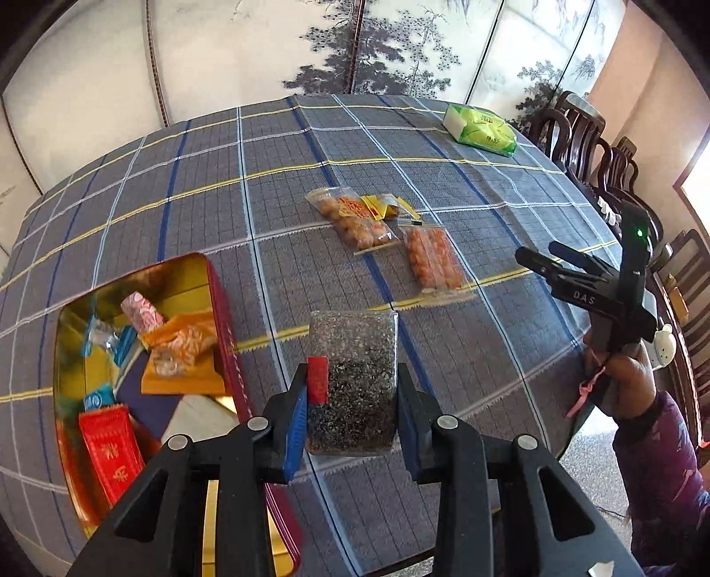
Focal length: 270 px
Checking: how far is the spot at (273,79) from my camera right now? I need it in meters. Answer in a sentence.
Its depth is about 0.490 m.

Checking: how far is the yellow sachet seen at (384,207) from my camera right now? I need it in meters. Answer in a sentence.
Its depth is about 0.264 m.

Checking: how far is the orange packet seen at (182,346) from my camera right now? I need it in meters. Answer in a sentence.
Its depth is about 0.162 m.

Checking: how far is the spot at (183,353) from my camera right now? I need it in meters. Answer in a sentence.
Its depth is about 0.162 m.

